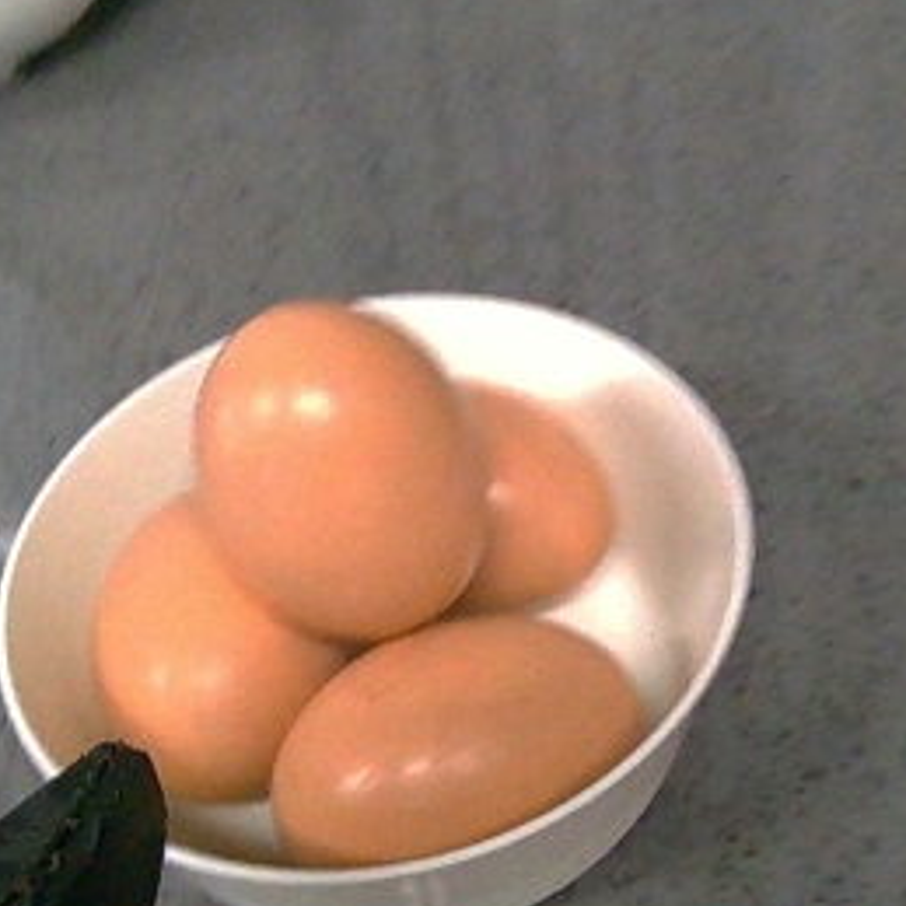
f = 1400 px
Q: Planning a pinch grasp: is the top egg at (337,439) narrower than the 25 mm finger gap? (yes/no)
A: no
